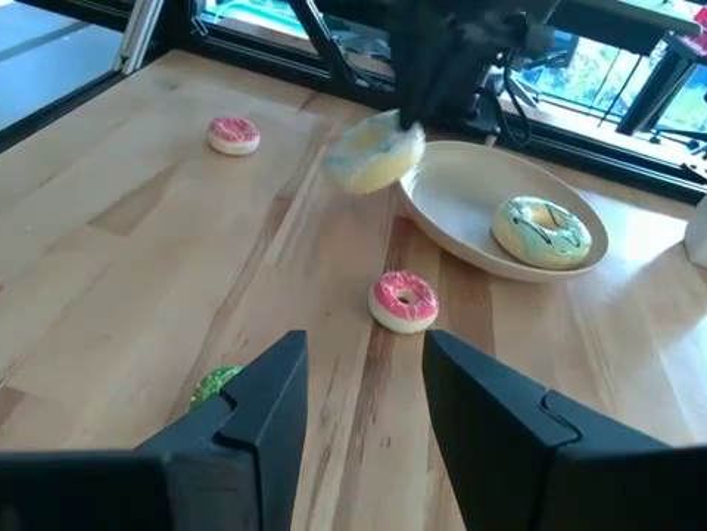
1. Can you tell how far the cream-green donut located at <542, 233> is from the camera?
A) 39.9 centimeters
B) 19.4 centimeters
A
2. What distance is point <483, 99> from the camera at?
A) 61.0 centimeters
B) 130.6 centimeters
A
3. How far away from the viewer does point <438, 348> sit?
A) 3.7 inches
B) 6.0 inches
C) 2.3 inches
A
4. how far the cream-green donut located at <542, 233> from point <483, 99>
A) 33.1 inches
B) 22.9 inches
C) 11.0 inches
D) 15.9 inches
C
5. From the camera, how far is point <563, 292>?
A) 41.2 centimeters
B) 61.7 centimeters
A
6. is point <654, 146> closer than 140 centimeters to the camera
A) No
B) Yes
B
